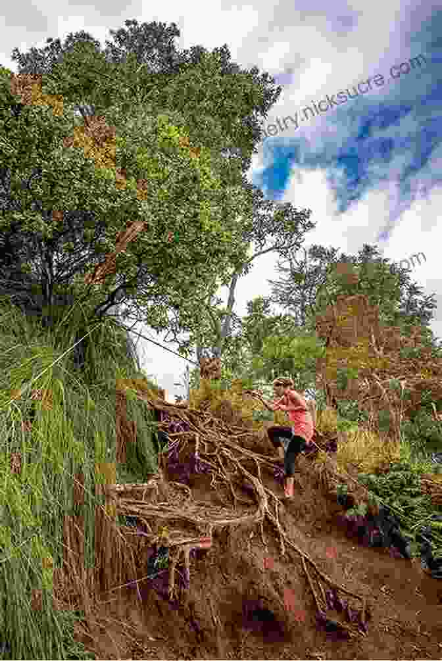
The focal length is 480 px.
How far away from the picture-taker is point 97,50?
1098 centimetres

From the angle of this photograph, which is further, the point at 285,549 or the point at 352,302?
the point at 352,302

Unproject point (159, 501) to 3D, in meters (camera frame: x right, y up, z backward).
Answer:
(-0.54, -1.50, -4.18)

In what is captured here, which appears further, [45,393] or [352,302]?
[352,302]

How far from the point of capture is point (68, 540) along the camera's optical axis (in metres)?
2.62

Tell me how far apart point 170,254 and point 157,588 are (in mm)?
3106

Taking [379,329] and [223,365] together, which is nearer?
[223,365]

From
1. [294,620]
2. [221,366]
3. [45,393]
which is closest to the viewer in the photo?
[45,393]

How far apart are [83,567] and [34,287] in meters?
3.09

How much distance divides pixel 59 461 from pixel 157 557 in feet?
4.02

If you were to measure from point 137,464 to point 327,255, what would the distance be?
16716mm

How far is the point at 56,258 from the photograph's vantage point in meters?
5.20

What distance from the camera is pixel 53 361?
3.30 meters

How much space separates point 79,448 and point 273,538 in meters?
2.07

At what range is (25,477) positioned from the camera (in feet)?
7.97

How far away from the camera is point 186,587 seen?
11.2ft

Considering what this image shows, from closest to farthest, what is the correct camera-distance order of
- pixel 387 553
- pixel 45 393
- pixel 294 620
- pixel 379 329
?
1. pixel 45 393
2. pixel 294 620
3. pixel 387 553
4. pixel 379 329

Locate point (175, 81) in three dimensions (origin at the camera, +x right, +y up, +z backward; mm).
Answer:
(-1075, 5946, -11344)

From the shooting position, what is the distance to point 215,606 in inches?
139

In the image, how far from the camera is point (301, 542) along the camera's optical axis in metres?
4.55

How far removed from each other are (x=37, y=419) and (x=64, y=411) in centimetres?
23

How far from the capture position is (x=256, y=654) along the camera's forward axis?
3.35 meters

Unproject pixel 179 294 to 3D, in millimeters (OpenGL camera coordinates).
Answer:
(-460, 398, -5324)
